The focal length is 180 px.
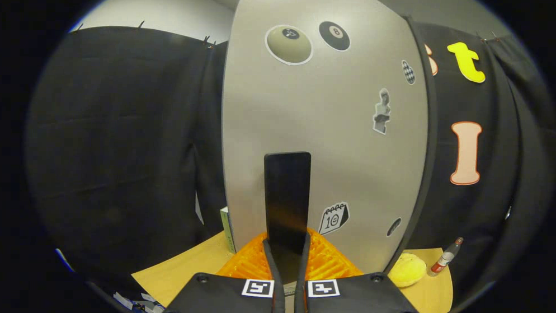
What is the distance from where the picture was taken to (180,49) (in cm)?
75.2

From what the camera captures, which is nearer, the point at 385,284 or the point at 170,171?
the point at 385,284

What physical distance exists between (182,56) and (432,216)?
1.52 metres

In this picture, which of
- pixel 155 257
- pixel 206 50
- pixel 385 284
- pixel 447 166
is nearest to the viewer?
pixel 385 284

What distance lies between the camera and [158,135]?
75.7cm

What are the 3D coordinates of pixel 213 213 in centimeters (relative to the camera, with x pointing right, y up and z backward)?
(-36.3, -35.8, -93.8)

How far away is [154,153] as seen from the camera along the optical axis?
749mm

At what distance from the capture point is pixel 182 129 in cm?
84.4

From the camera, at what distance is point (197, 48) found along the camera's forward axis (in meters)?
0.82

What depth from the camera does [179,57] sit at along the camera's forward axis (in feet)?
2.49

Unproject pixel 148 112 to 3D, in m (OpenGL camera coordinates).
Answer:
(-0.637, 0.246, -0.706)

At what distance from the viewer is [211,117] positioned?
2.947 ft

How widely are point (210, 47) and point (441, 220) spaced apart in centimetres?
159.2

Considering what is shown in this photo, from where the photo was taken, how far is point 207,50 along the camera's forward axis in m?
0.87

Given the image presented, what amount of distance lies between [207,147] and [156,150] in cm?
27.6

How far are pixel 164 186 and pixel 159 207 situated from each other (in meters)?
0.13

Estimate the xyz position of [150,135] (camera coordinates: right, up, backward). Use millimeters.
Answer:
(-622, 118, -727)

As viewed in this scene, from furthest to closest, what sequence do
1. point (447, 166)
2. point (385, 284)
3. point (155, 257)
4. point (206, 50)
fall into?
1. point (206, 50)
2. point (155, 257)
3. point (447, 166)
4. point (385, 284)

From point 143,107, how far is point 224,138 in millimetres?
890

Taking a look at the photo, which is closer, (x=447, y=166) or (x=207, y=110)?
(x=447, y=166)

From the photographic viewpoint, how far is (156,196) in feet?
2.47

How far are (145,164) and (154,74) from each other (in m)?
0.52

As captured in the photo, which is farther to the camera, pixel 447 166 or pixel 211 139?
pixel 211 139
